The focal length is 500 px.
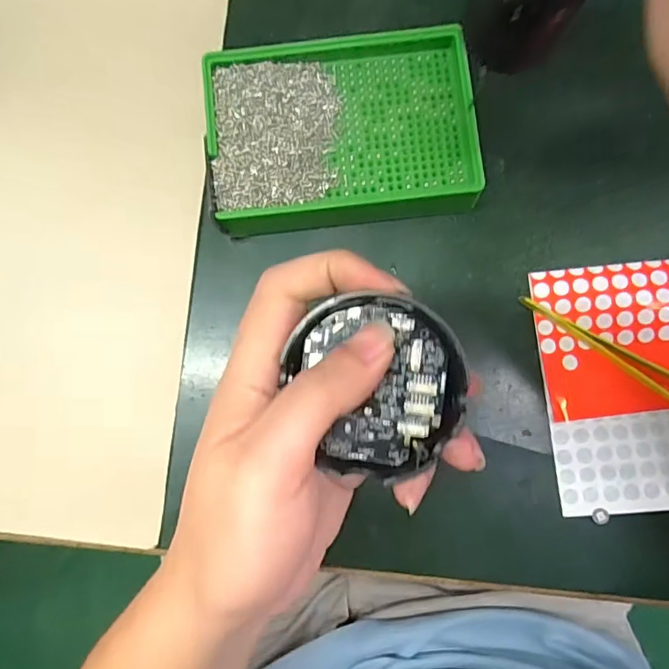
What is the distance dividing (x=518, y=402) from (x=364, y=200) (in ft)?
0.44

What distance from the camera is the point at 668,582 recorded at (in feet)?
0.85

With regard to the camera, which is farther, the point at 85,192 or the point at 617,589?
the point at 85,192

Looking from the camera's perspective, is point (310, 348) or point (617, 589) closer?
point (310, 348)

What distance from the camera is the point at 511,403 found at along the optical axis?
0.27 m

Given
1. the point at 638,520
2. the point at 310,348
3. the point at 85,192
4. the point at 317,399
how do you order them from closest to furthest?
the point at 317,399, the point at 310,348, the point at 638,520, the point at 85,192

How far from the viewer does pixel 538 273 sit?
0.889 ft

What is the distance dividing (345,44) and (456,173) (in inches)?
3.68

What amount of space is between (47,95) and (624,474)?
0.42 meters

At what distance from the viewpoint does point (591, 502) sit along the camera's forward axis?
25.9cm

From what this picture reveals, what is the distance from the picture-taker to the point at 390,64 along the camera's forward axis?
27.1 centimetres

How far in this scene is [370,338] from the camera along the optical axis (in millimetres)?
189

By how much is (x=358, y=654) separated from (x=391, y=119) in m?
0.34

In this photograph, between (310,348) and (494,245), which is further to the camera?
(494,245)

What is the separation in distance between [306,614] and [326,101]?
34.9cm

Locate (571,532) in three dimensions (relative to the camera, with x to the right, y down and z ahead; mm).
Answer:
(123, 102, 260)

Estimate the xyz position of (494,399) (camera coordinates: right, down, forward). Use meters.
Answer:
(0.085, 0.035, 0.268)

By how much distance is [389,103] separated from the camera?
0.882ft

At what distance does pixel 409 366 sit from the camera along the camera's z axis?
197 millimetres

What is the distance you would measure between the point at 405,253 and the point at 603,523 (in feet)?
0.57

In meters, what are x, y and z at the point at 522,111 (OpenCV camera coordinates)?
(0.101, -0.120, 0.271)

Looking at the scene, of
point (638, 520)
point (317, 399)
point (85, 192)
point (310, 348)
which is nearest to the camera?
point (317, 399)

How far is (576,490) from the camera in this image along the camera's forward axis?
261 millimetres
